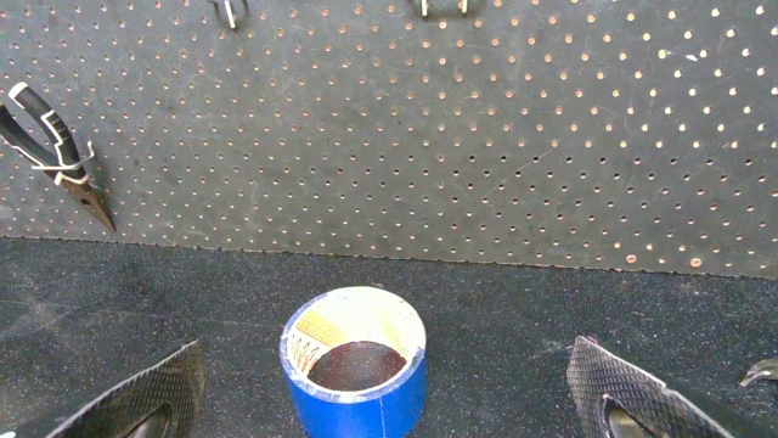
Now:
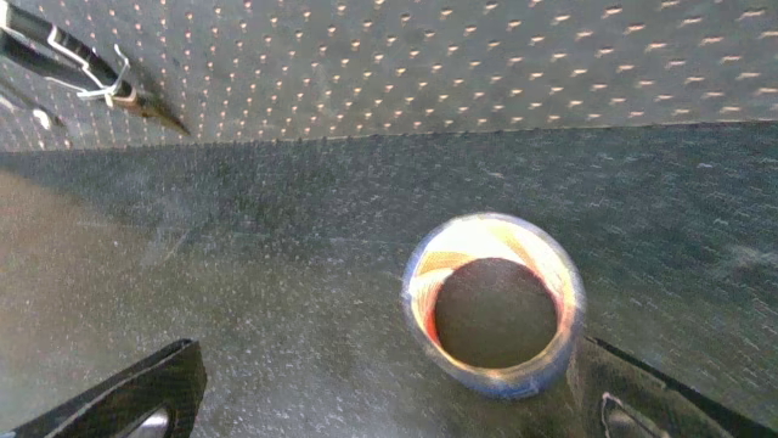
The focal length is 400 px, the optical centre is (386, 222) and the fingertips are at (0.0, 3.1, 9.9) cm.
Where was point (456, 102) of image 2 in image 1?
[354, 229]
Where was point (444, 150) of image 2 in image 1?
[340, 266]
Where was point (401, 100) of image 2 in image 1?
[313, 221]
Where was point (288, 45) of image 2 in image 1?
[235, 164]
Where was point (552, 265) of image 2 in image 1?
[409, 329]
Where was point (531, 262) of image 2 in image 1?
[396, 338]
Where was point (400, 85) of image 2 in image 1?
[313, 209]
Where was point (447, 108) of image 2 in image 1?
[347, 233]
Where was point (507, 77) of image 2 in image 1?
[392, 212]
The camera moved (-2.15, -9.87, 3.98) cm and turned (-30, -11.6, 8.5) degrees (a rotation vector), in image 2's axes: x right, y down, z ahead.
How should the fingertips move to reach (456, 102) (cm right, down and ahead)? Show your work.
Match in image 1: (354, 229)
Lens distortion: small
Corrected for the turn = (354, 229) rotated by (30, 11.6, -8.5) degrees = (422, -1)
Shift in y = -1 - 102 = -103 px
Pixels from centre = -1 - 222 = -223 px
Depth = (focal length · move down - pixels from centre · move ahead) / shift = (400 · (-9.87) - (-223) · 3.98) / (-103) = (-3948 - (-887.54)) / (-103) = -3060.46 / (-103) = 29.7 cm
Right of the camera = (x - centre x) · depth / focal length = (456 - 386) · 29.7 / 400 = 5.2 cm
Down from the camera = (y - centre y) · depth / focal length = (102 - 222) · 29.7 / 400 = -8.9 cm
Offset = (right, down, depth) - fingertips = (5.2, -8.9, 29.7) - (0.0, 3.1, 9.9) = (5.2, -12.0, 19.8) cm
Between the fingers? no
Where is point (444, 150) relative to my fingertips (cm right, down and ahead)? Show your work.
Match in image 1: (340, 266)
Lens distortion: small
Corrected for the turn = (340, 266) rotated by (30, 11.6, -8.5) degrees = (413, 47)
Shift in y = 47 - 150 = -103 px
Pixels from centre = 47 - 222 = -175 px
Depth = (focal length · move down - pixels from centre · move ahead) / shift = (400 · (-9.87) - (-175) · 3.98) / (-103) = (-3948 - (-696.5)) / (-103) = -3251.5 / (-103) = 31.6 cm
Right of the camera = (x - centre x) · depth / focal length = (444 - 386) · 31.6 / 400 = 4.6 cm
Down from the camera = (y - centre y) · depth / focal length = (150 - 222) · 31.6 / 400 = -5.7 cm
Offset = (right, down, depth) - fingertips = (4.6, -5.7, 31.6) - (0.0, 3.1, 9.9) = (4.6, -8.8, 21.7) cm
Between the fingers? no
